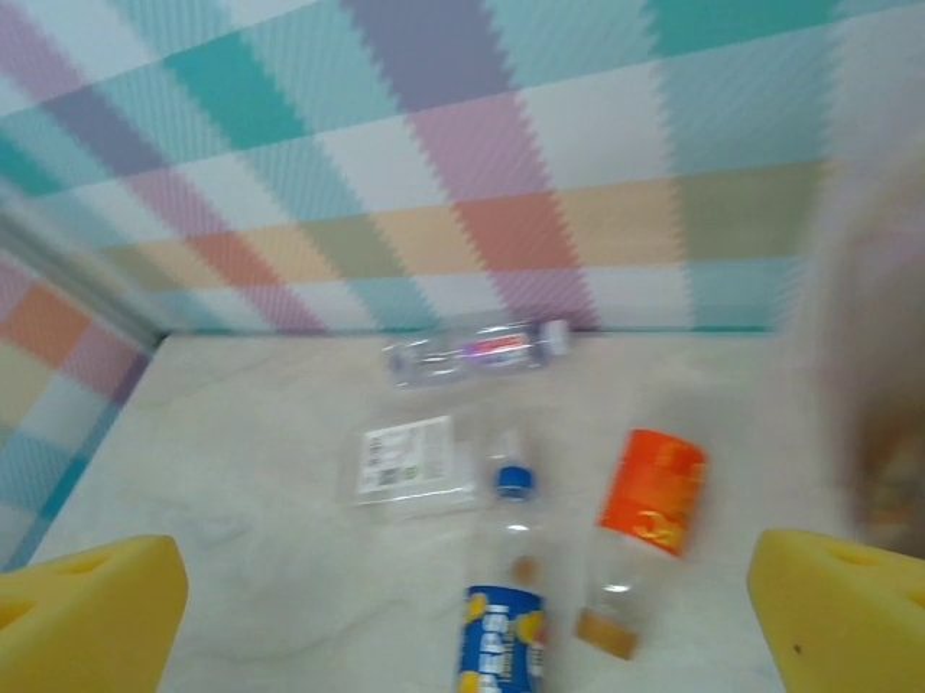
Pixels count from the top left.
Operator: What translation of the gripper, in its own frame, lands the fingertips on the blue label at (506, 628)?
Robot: right: 0.031 m, down: 0.259 m, forward: 0.186 m
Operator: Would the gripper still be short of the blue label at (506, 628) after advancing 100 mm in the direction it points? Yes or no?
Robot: yes
